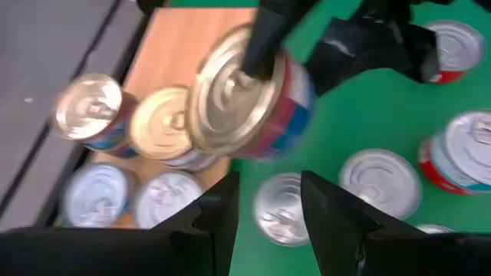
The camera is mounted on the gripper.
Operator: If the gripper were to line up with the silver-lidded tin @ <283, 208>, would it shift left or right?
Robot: right
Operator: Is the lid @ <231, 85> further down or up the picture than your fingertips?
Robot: up
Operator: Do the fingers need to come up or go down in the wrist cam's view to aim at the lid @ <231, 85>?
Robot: up
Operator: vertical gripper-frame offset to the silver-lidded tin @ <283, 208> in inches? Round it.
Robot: down by 5 inches
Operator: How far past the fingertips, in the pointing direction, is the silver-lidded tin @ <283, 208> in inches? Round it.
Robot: 6 inches
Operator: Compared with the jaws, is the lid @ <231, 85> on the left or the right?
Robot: left
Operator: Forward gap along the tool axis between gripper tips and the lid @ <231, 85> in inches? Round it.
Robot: 2 inches
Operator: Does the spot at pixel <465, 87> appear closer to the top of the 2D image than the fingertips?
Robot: yes
